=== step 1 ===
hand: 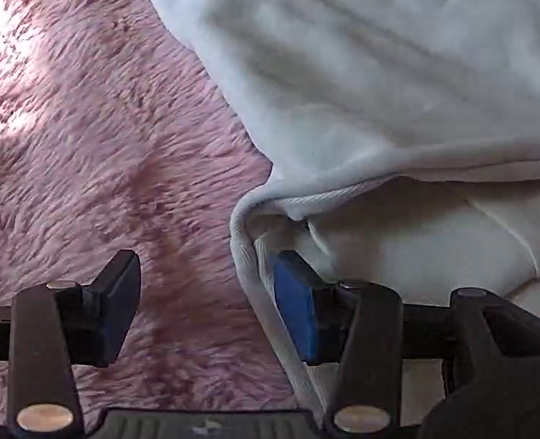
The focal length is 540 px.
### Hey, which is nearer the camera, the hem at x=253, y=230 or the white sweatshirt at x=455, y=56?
The hem.

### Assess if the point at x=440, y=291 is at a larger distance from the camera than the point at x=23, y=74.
No.

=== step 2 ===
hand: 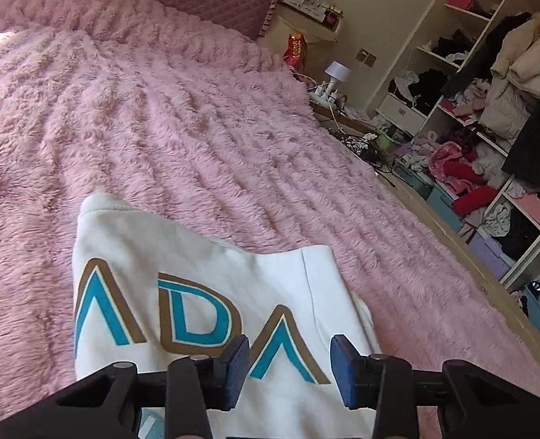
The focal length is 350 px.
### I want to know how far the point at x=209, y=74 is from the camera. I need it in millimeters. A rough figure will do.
1130 millimeters.

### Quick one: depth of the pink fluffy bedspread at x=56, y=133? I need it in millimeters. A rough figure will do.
430 millimeters.

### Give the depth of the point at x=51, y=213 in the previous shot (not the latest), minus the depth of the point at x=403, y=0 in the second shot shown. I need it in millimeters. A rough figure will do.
-1910 millimeters.

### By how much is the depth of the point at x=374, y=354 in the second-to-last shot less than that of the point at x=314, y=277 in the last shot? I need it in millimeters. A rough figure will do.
264 millimeters.

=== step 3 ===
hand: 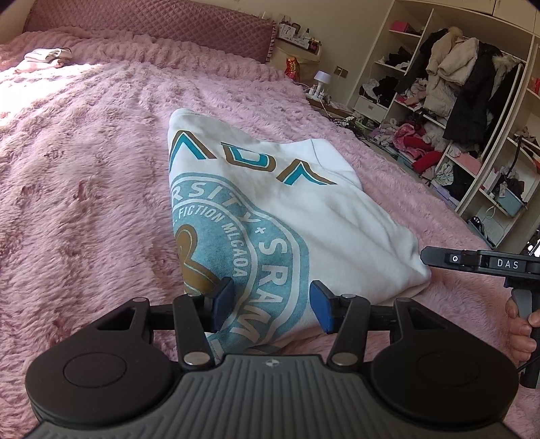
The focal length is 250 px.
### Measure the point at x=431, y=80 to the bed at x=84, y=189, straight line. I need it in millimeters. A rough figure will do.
2469 millimeters.

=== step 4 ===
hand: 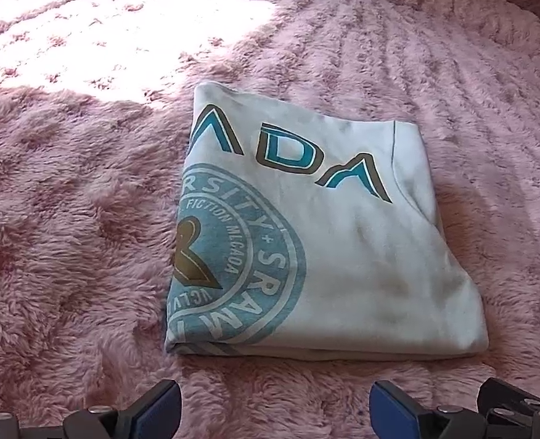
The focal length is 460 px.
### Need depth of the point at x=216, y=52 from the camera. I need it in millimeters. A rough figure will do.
677 millimeters.

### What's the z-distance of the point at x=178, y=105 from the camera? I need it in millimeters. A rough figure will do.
530 millimeters.

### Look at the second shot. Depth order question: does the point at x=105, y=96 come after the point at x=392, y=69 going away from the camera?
No.

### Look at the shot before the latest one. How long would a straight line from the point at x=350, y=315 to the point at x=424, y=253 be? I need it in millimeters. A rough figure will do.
193 millimeters.

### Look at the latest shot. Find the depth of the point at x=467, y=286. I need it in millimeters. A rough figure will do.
352 millimeters.

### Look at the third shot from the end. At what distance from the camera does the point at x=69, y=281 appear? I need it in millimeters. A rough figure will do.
259 millimeters.

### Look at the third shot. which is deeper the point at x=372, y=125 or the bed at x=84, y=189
The point at x=372, y=125.

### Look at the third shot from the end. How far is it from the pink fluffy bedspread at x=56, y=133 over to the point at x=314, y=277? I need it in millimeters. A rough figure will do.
406 millimeters.

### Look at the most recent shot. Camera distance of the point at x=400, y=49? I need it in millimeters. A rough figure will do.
954 millimeters.

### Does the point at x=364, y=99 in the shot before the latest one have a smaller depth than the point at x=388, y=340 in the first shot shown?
No.

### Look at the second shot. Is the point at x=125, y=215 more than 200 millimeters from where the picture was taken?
Yes.

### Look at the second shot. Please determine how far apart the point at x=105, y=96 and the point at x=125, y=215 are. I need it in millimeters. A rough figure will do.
425 millimeters.

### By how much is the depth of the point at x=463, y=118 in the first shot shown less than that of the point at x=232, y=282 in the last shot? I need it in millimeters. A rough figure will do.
122 millimeters.

